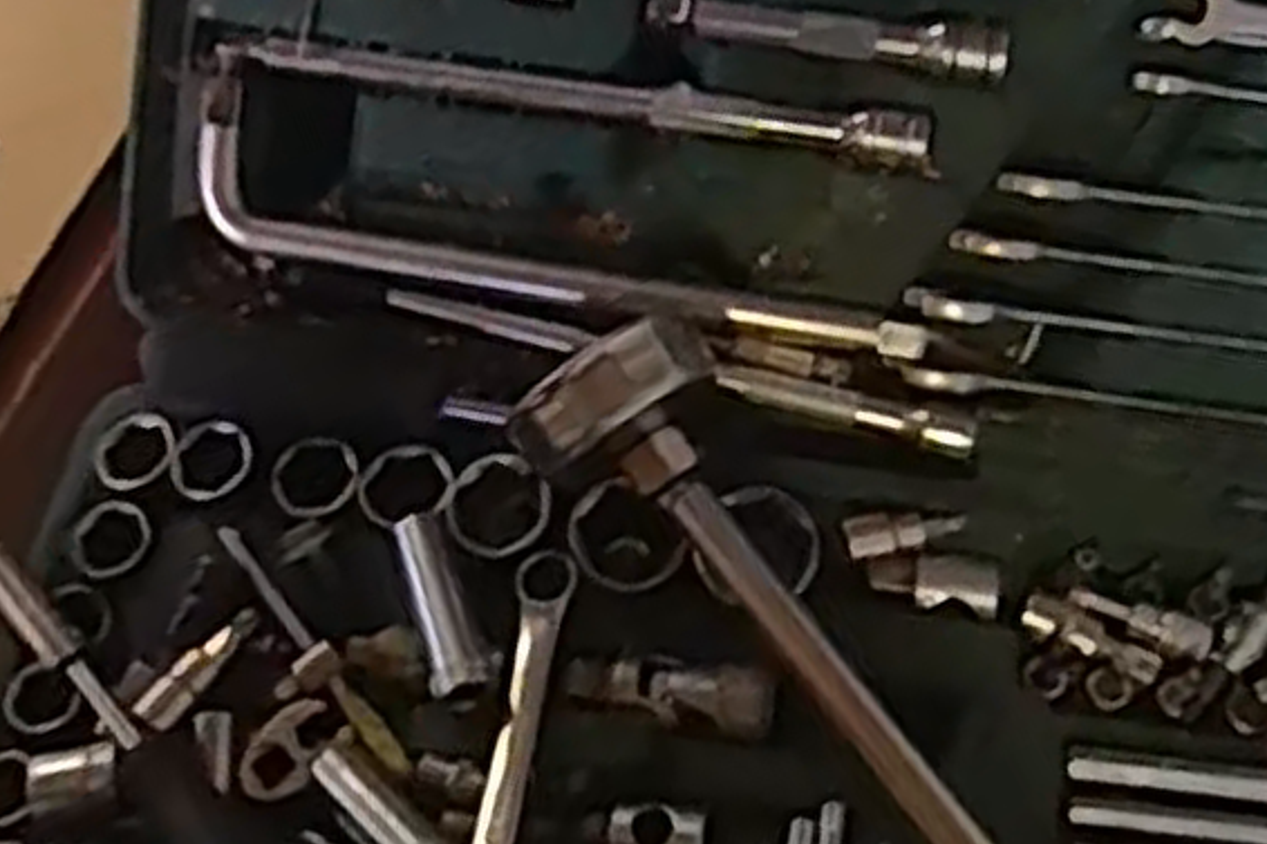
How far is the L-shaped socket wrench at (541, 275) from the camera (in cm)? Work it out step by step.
Edge pixels: (205, 96), (922, 358)
Real size parallel to the image plane ≈ 26.7 cm
Apparent size = √((922 − 205)² + (358 − 96)²) = 763 px
Focal length ≈ 1590 px
Depth = focal length × real size ÷ apparent size = 1590 × 26.7 ÷ 763 = 55.6 cm
